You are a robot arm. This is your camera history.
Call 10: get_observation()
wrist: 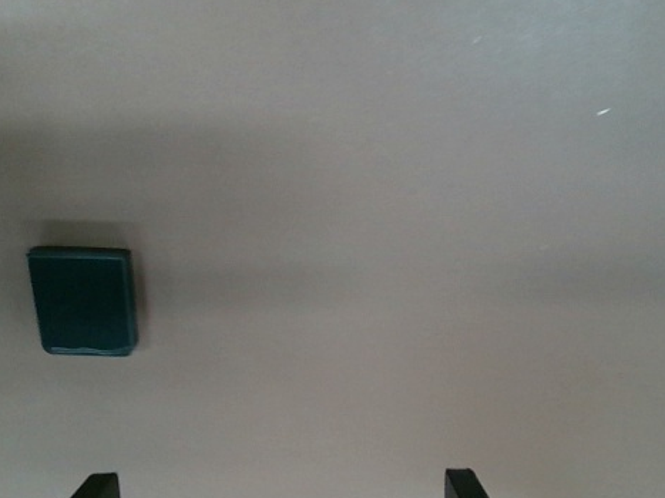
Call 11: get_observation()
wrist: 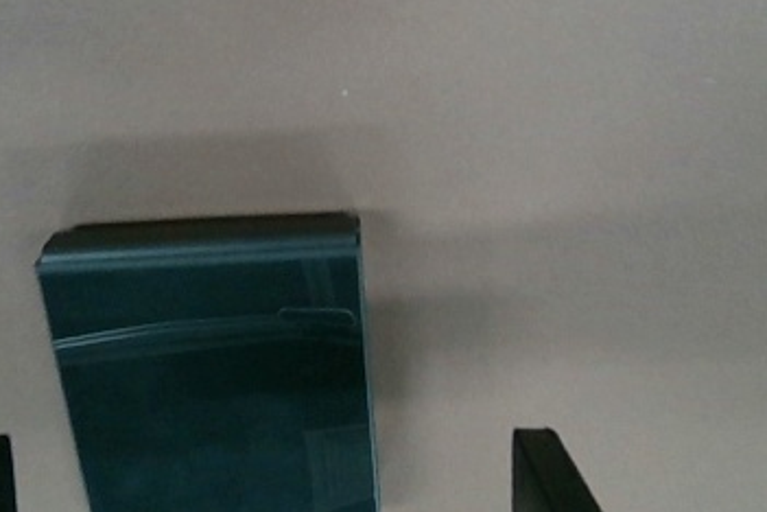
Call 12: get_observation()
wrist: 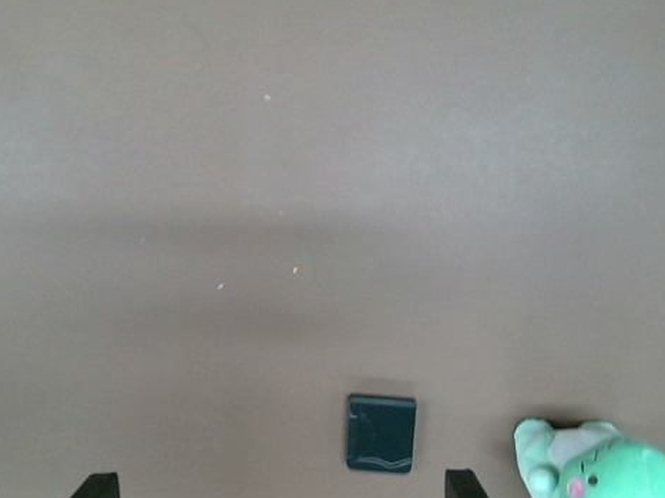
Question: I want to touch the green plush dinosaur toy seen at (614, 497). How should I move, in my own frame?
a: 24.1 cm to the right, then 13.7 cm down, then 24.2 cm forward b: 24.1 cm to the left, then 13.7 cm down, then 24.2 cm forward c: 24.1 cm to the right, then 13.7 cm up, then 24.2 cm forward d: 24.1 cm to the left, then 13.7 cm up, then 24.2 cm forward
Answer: a

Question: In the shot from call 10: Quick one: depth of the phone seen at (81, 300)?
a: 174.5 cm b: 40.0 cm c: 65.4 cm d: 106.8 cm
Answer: b

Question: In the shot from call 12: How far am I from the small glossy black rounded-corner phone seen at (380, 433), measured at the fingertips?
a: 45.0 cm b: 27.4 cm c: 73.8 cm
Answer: a

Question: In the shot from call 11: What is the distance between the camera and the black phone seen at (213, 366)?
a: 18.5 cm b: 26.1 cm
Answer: a

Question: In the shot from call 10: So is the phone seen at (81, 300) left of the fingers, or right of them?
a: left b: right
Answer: a

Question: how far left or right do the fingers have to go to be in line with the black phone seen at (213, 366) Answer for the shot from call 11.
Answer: 1.2 cm to the left.

